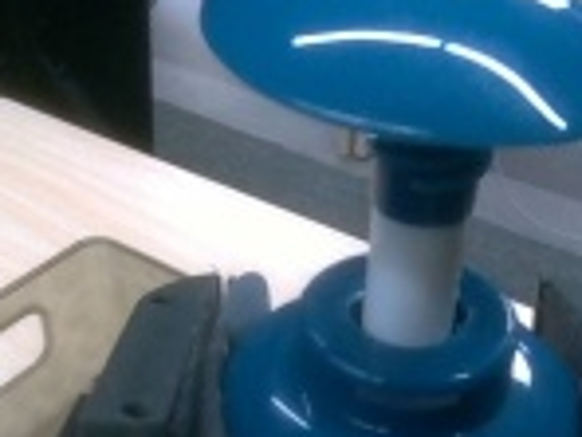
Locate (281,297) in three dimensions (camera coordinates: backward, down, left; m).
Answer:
(-0.459, 0.043, 0.005)

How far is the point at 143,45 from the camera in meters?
1.439

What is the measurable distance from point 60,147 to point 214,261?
17.1 centimetres

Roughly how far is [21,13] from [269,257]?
44.28 inches

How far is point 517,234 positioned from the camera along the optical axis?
5.614 feet

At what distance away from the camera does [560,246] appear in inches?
66.10

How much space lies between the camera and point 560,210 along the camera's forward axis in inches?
70.06

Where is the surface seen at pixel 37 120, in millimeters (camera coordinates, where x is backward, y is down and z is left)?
(-624, -70, 182)

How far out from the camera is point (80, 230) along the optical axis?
1.663ft

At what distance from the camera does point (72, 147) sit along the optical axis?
593 millimetres

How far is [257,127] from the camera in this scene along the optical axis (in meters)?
2.049

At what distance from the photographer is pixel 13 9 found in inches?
57.15

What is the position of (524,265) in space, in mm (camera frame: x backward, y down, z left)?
(-1628, 92, -447)

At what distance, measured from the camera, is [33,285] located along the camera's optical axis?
34.2 centimetres
